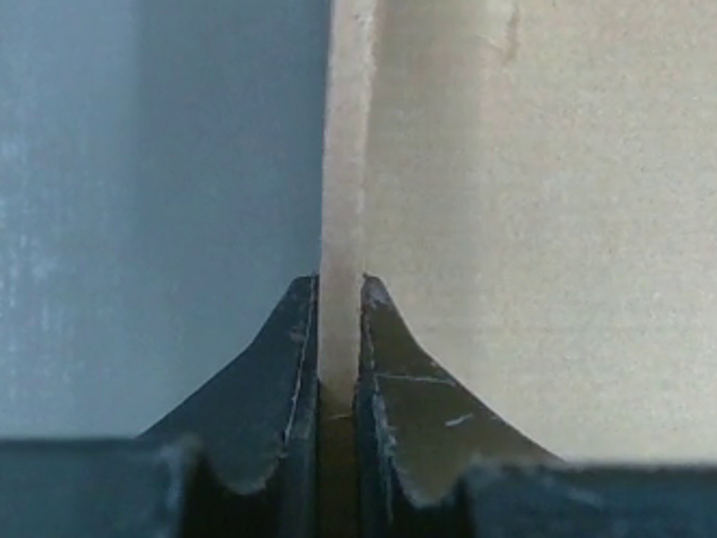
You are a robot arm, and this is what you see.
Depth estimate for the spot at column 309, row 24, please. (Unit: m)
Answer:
Around 0.156 meters.
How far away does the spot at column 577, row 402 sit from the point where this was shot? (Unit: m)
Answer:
0.171 meters, roughly.
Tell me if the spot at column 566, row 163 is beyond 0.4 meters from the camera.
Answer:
no
